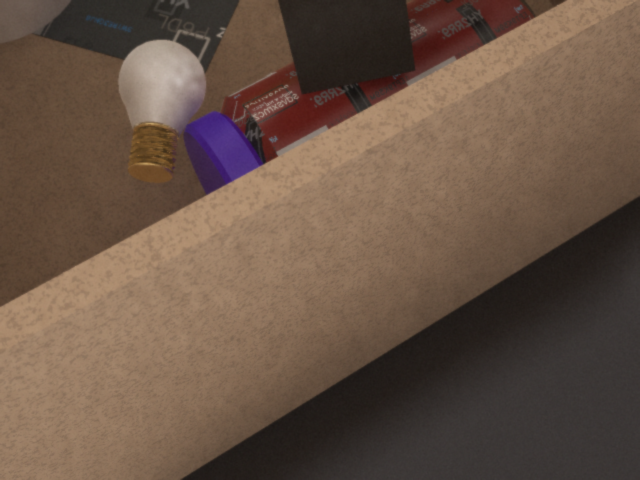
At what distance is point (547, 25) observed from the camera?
0.20 m

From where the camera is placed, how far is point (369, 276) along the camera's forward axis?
0.26m

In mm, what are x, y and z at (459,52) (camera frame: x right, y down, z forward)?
(51, -69, 328)

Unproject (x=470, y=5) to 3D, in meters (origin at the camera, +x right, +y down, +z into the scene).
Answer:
(0.057, -0.088, 0.336)

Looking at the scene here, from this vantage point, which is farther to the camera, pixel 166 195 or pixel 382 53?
pixel 166 195

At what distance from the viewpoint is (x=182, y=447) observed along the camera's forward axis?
29.6 centimetres

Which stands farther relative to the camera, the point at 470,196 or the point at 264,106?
the point at 264,106

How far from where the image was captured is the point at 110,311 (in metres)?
0.18

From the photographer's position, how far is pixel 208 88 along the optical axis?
399mm

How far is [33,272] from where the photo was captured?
1.184ft

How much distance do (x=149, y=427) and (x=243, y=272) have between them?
3.06 inches

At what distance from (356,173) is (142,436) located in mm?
115

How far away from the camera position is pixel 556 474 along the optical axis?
329mm

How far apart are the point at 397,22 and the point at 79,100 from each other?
0.16 m

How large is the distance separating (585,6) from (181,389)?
0.14 meters

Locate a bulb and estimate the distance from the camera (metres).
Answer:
(159, 104), 0.320 metres

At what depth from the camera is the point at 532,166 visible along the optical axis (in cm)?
26.5
